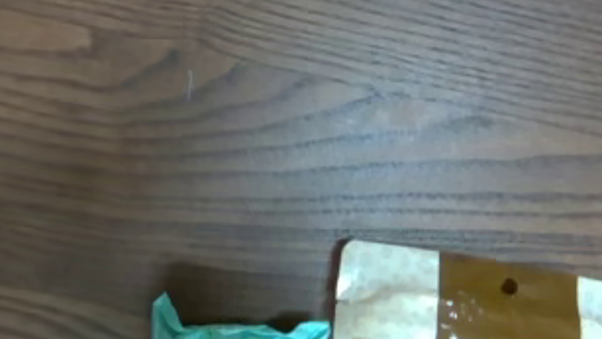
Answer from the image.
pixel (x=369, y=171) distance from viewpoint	30 centimetres.
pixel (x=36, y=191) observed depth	28 centimetres.
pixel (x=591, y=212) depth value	31 centimetres.
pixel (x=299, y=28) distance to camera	29 centimetres.
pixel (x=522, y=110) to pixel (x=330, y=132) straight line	9 centimetres.
